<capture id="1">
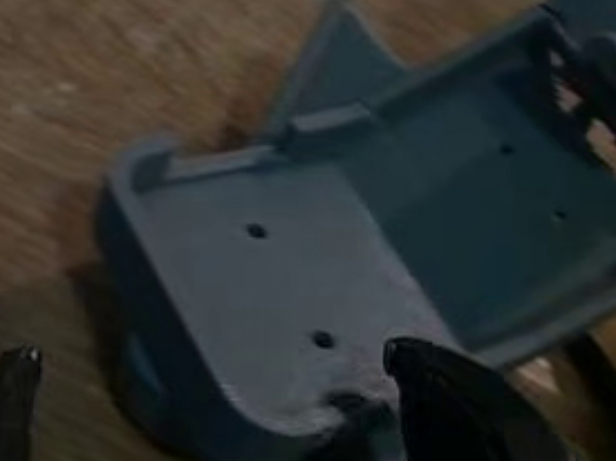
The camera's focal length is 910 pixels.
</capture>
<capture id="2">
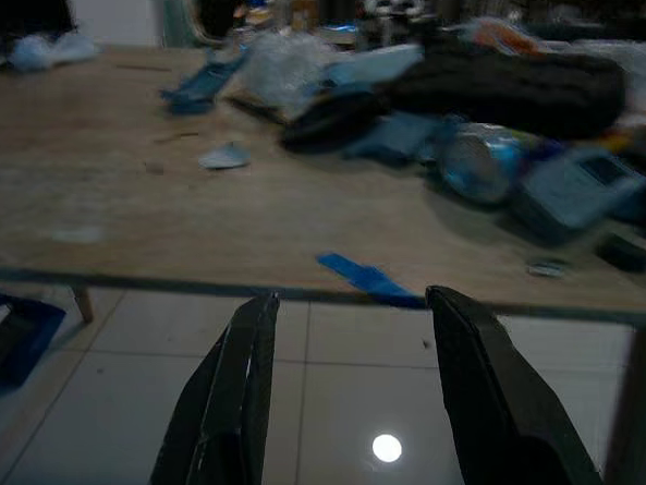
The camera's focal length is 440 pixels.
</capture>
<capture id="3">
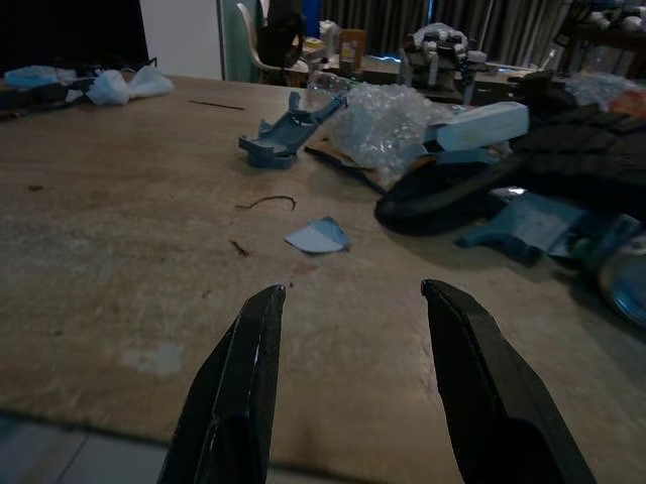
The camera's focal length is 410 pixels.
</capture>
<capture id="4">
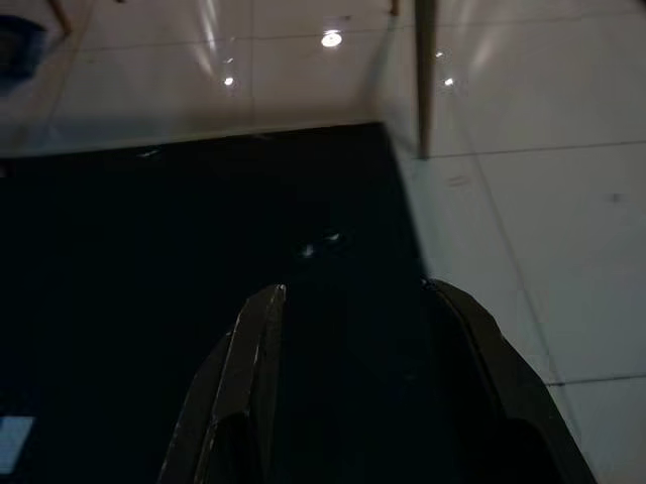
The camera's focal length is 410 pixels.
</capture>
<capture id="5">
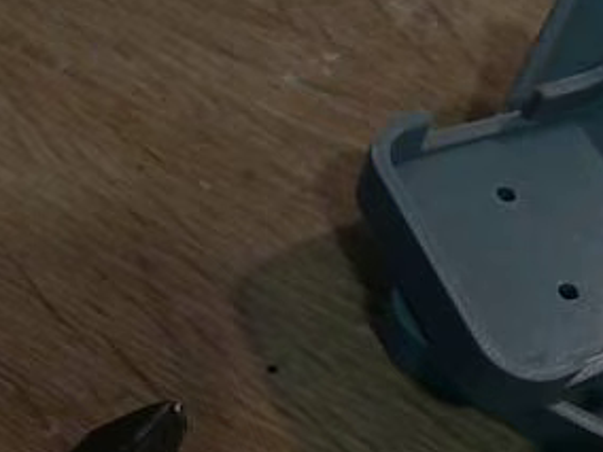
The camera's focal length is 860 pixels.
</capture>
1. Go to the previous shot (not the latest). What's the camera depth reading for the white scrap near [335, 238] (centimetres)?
Somewhere near 89.5cm.
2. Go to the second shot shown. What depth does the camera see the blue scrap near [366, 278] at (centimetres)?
It's about 23.8cm away.
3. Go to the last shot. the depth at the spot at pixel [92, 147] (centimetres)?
Around 14.3cm.
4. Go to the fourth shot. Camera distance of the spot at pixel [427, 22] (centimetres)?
76.7cm from the camera.
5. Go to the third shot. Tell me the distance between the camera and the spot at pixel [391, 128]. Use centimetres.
Its depth is about 38.4cm.
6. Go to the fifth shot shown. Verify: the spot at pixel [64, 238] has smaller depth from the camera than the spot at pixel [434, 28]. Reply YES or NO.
YES.
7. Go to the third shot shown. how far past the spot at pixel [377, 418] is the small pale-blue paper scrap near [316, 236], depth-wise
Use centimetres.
My estimate is 12.2cm.
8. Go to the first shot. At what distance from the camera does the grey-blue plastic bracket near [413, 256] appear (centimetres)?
Maybe 14.2cm.
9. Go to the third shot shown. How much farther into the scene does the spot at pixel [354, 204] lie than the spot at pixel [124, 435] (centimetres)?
It's 18.2cm farther away.
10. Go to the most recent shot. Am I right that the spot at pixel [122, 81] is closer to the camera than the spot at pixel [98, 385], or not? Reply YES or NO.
NO.
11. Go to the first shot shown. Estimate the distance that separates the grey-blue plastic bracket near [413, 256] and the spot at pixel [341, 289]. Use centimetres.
Roughly 1.8cm in a straight line.
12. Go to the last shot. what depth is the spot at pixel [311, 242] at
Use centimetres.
Maybe 13.7cm.
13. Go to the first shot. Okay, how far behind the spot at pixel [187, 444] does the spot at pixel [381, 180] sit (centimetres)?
Approximately 3.0cm.
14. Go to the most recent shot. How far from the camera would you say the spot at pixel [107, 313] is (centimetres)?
Estimated at 12.6cm.
